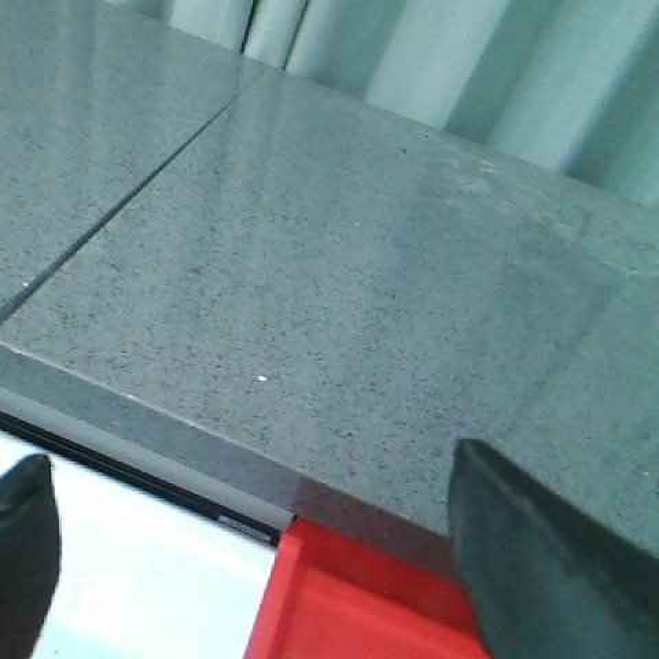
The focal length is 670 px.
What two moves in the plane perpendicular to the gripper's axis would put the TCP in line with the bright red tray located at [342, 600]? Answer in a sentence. It's 5.8 centimetres right and 26.6 centimetres down in the gripper's frame.
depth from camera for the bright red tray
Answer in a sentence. Its depth is about 45.2 centimetres.
